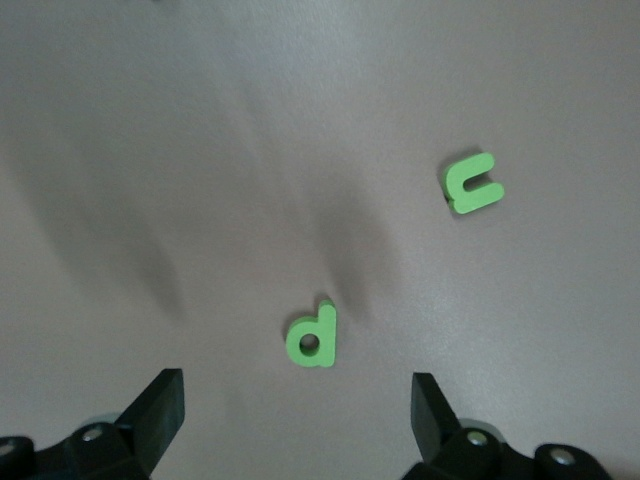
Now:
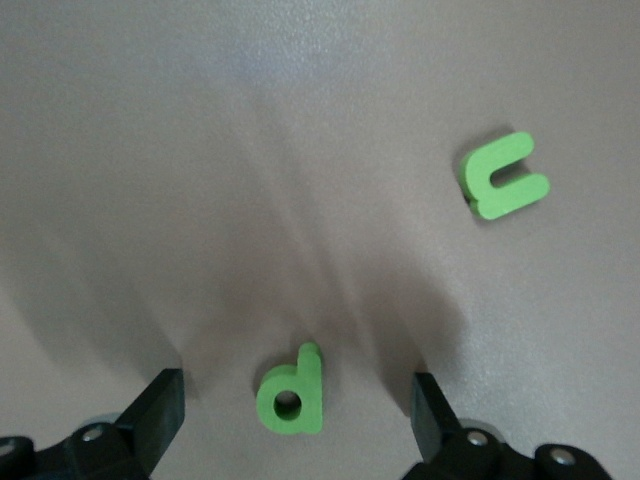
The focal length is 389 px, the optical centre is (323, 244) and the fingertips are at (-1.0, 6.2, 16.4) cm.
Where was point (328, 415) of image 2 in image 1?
[339, 353]
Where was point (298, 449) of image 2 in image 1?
[314, 380]
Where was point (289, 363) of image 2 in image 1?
[312, 314]
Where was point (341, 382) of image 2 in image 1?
[350, 329]
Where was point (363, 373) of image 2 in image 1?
[367, 323]
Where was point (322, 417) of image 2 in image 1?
[334, 354]
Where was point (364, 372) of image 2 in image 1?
[367, 323]
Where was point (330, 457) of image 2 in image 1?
[339, 386]
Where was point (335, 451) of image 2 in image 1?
[343, 382]
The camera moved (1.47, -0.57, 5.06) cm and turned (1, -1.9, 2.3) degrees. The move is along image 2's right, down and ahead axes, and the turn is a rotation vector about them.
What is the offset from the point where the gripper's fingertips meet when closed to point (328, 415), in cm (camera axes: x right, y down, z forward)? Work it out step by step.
In image 1: (339, 353)
Lens distortion: small
With the camera's turn undone = (339, 353) rotated by (-1, 1.9, -2.3) degrees = (357, 360)
Disparity in y = 360 - 415 = -55 px
Pixels from centre = 360 - 244 = 116 px
Depth = (focal length * move down - pixels from centre * move ahead) / disparity = (389 * (-0.57) - 116 * 5.06) / (-55) = (-221.73 - 586.96) / (-55) = -808.69 / (-55) = 14.7 cm
Right of the camera = (x - centre x) * depth / focal length = (328 - 323) * 14.7 / 389 = 0.2 cm
Down from the camera = (y - centre y) * depth / focal length = (415 - 244) * 14.7 / 389 = 6.5 cm
From the fingertips = (right, down, depth) - fingertips = (0.2, 6.5, 14.7) - (-1.0, 6.2, 16.4) = (1.2, 0.3, -1.7) cm
Between the fingers? yes
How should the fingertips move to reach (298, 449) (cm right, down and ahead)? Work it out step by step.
In image 1: (314, 380)
Lens distortion: small
With the camera's turn undone = (314, 380) rotated by (-1, 1.9, -2.3) degrees = (333, 388)
Disparity in y = 388 - 449 = -61 px
Pixels from centre = 388 - 244 = 144 px
Depth = (focal length * move down - pixels from centre * move ahead) / disparity = (389 * (-0.57) - 144 * 5.06) / (-61) = (-221.73 - 728.64) / (-61) = -950.37 / (-61) = 15.6 cm
Right of the camera = (x - centre x) * depth / focal length = (298 - 323) * 15.6 / 389 = -1.0 cm
Down from the camera = (y - centre y) * depth / focal length = (449 - 244) * 15.6 / 389 = 8.2 cm
From the fingertips = (right, down, depth) - fingertips = (-1.0, 8.2, 15.6) - (-1.0, 6.2, 16.4) = (0.0, 2.0, -0.8) cm
Between the fingers? no
